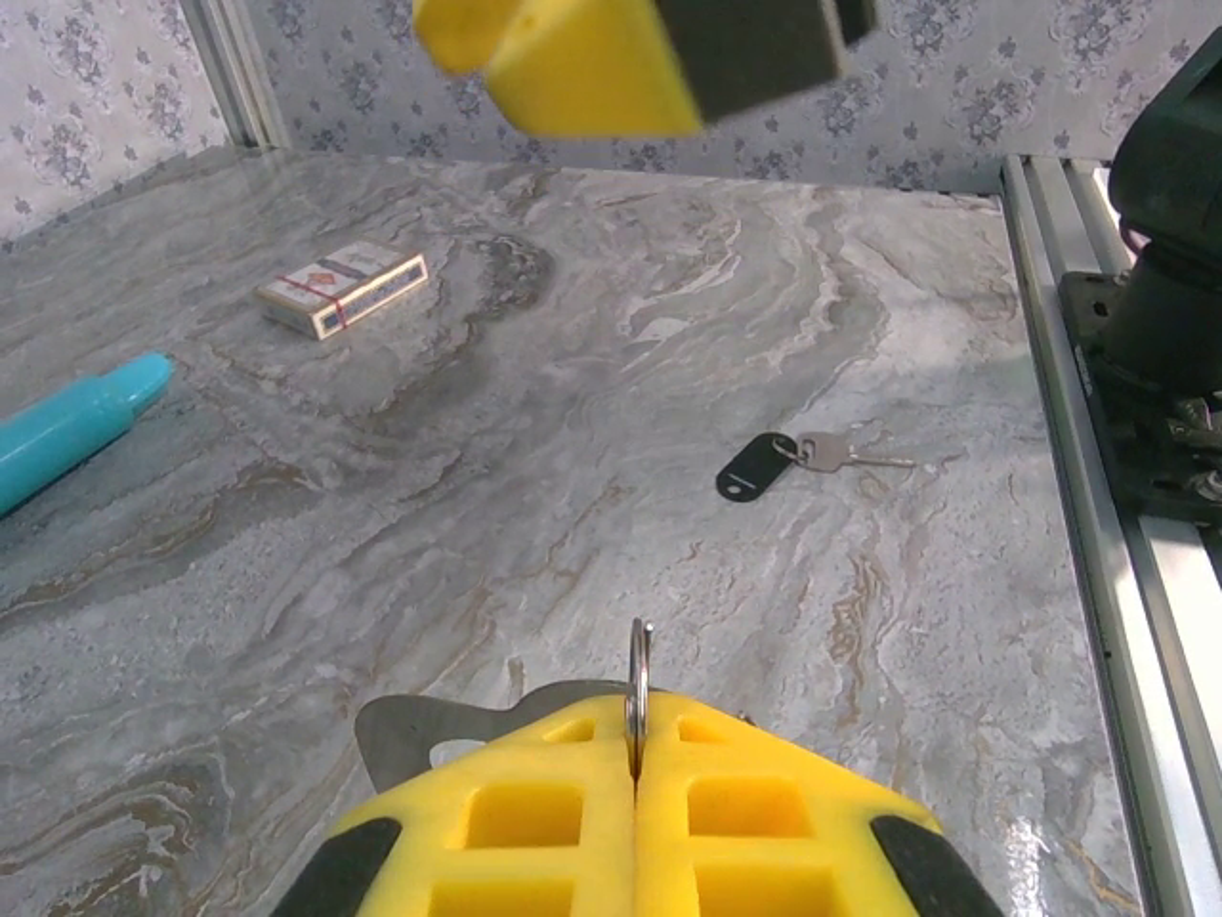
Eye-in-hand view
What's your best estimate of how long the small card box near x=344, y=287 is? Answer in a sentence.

Based on the photo, the length of the small card box near x=344, y=287 is estimated at 96mm.

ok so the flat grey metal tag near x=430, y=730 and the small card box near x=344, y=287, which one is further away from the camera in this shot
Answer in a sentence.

Of the two, the flat grey metal tag near x=430, y=730 and the small card box near x=344, y=287, the farther is the small card box.

